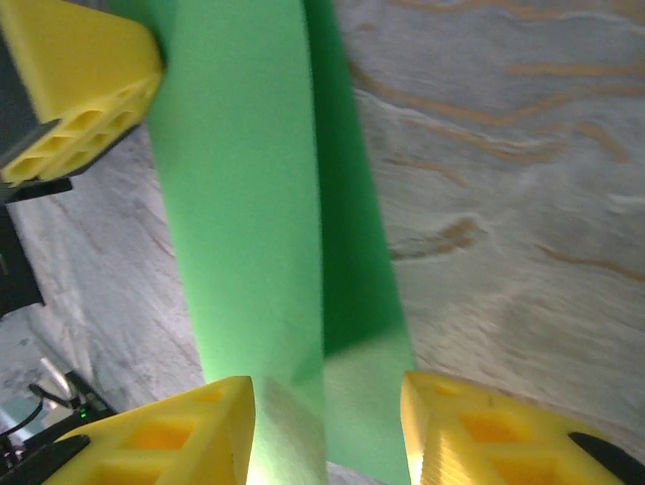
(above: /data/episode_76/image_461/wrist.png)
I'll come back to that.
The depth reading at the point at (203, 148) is 5 in.
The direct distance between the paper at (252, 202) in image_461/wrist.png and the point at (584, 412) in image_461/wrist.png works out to 4 in.
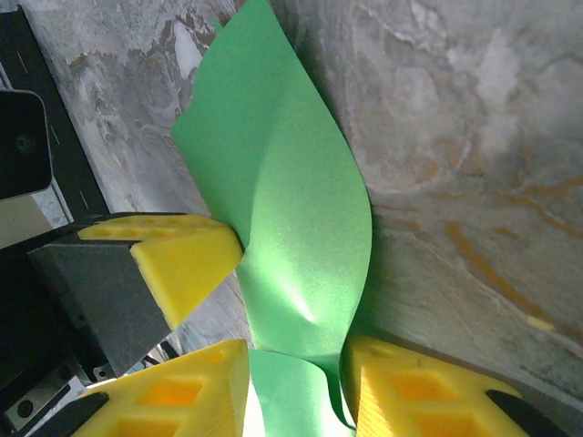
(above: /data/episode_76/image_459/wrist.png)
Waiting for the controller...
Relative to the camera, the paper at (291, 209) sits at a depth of 4 in.
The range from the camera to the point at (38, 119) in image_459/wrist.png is 6 in.
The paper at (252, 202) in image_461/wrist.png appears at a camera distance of 5 in.
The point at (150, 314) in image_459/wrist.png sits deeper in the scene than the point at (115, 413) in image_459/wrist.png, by 3 in.
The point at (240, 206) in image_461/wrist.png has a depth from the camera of 5 in.
